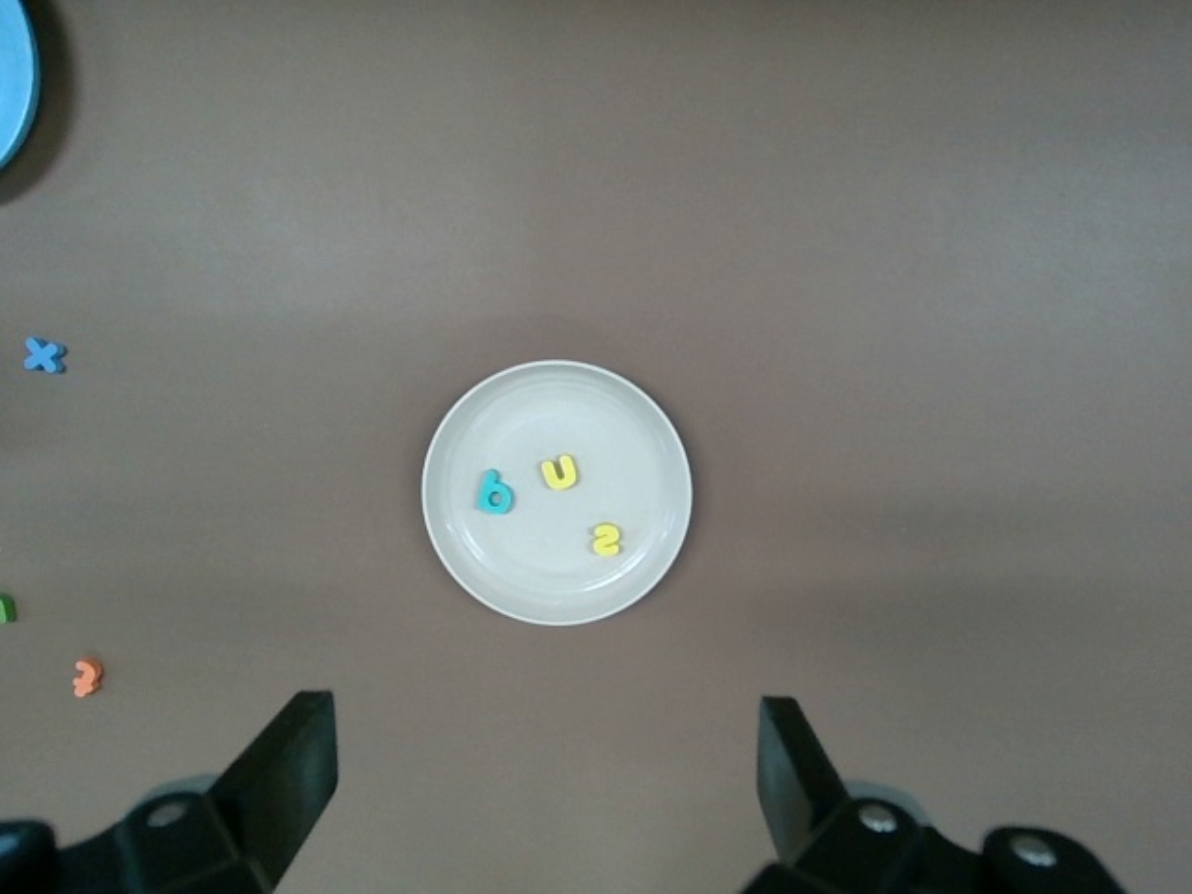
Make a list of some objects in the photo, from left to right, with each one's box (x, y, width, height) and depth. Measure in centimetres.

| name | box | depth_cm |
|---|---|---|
| blue letter x | [24, 337, 41, 35] | 54.4 |
| white plate | [423, 361, 268, 265] | 54.8 |
| blue letter b | [477, 469, 37, 45] | 54.8 |
| yellow letter u | [540, 454, 37, 36] | 54.4 |
| yellow number 2 | [592, 523, 28, 34] | 54.9 |

